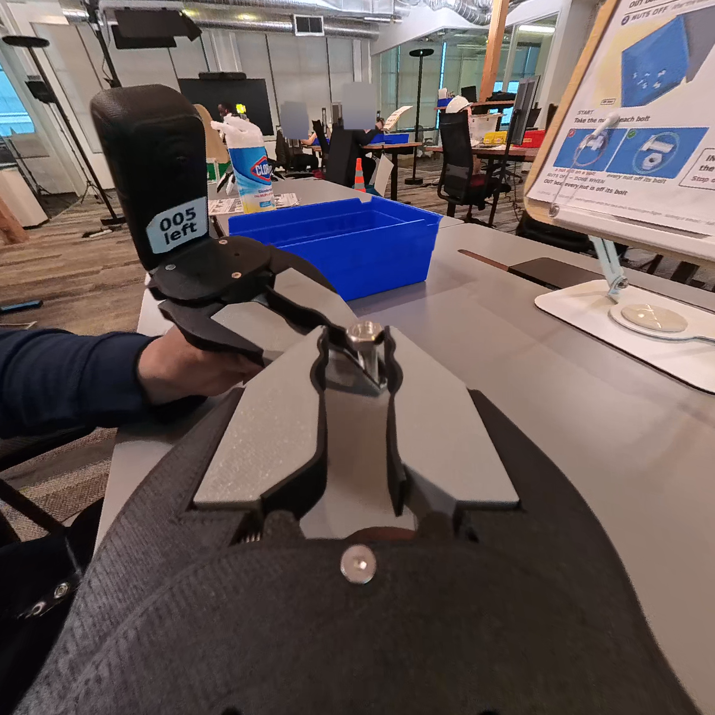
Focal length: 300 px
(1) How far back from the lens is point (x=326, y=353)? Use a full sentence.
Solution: The camera is separated from point (x=326, y=353) by 12.8 centimetres.
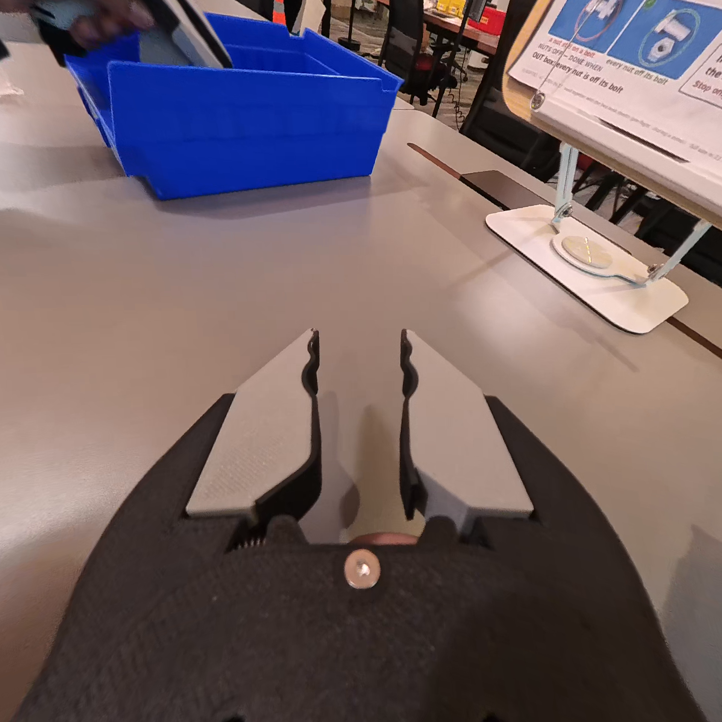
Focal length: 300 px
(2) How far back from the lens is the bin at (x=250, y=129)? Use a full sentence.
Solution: The camera is separated from the bin at (x=250, y=129) by 28.5 centimetres.
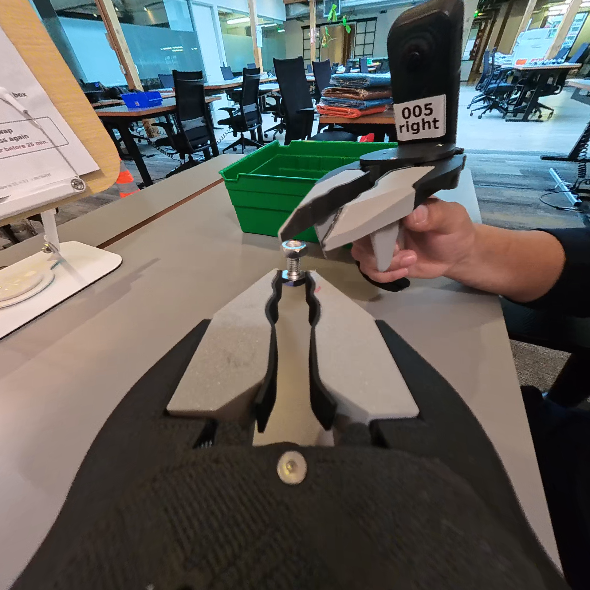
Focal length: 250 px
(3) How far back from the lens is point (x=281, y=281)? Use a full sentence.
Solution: The camera is separated from point (x=281, y=281) by 13.6 centimetres.
